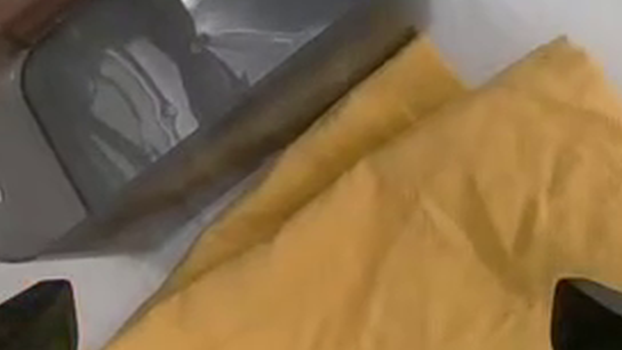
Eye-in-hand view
Has the point at (76, 252) got more than 200 mm of space between it and the camera? Return a boolean.
true
camera to the point at (549, 60) distance pls
(Unit: mm) Reply in plain English.
The depth is 281 mm.
the camera and the point at (328, 42) less than 200 mm apart? Return a boolean.
false
What is the Euclidean distance between the point at (417, 60) and the point at (298, 142)? (Unit: mm) Reply in plain English.
Just about 57 mm.
From the camera, how far is the point at (298, 142)? (Unit: mm) Reply in plain English.
301 mm from the camera.
